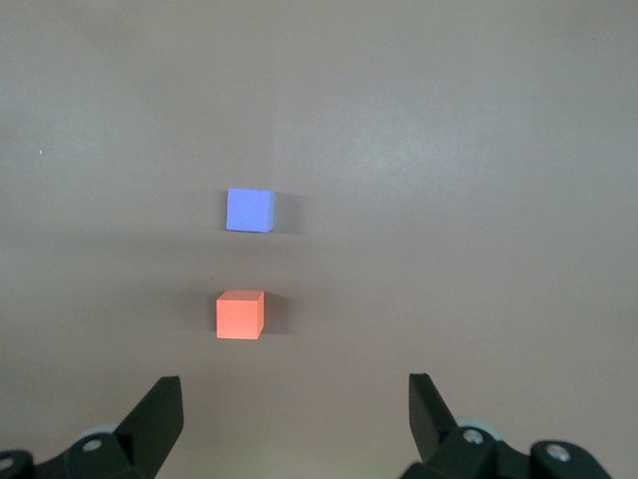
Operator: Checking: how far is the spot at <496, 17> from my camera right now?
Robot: 56.8 cm
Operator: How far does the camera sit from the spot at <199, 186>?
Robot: 61.3 cm
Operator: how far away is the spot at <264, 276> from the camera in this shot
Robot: 63.2 cm
